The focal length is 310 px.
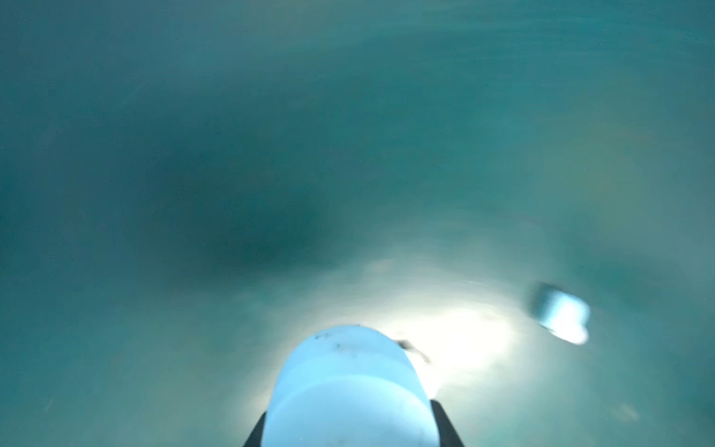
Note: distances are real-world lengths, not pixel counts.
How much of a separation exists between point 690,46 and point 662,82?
0.02 m

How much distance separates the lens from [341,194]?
16.7 cm

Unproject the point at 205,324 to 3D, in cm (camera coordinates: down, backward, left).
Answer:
(5.0, -16.0, 8.0)

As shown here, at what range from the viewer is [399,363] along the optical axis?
0.08m

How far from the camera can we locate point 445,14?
0.17m

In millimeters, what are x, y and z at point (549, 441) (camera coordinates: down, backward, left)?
(128, -199, -120)

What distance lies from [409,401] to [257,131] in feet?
0.44

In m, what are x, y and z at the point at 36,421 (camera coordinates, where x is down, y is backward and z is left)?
(0.095, -0.149, 0.166)

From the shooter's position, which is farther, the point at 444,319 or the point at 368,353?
the point at 444,319

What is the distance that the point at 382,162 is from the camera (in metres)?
0.17

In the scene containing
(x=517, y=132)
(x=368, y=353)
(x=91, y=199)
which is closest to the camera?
(x=368, y=353)

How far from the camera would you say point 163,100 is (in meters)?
0.15

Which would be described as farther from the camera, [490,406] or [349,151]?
[490,406]

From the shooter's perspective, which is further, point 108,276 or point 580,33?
point 580,33

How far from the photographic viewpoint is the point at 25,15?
13.9 cm

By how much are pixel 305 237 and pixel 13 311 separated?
0.15 m

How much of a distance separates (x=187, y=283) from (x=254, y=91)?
9.7 cm

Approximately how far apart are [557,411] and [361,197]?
0.17 m

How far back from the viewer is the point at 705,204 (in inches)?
8.00

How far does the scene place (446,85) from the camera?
6.78 inches

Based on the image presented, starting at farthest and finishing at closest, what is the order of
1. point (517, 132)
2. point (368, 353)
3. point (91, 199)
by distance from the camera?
point (517, 132), point (91, 199), point (368, 353)

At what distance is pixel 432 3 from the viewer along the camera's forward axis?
168mm

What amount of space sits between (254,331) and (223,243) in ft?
0.15
